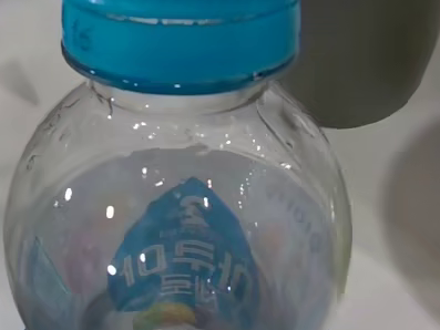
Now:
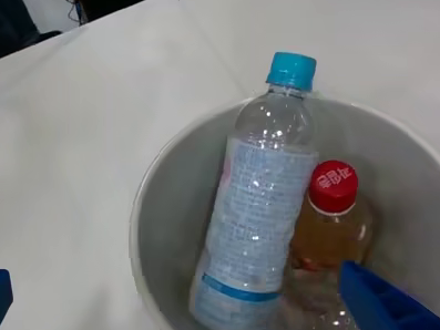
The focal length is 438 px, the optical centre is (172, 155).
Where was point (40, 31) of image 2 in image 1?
out of view
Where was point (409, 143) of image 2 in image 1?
out of view
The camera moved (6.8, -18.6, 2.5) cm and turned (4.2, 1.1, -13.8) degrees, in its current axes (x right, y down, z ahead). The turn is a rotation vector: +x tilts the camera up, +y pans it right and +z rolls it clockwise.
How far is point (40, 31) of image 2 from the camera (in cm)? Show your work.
Same point in image 1: out of view, so can't triangulate
Depth: about 210.8 cm
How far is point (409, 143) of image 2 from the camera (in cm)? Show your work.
Same point in image 1: out of view, so can't triangulate
Depth: about 29.0 cm
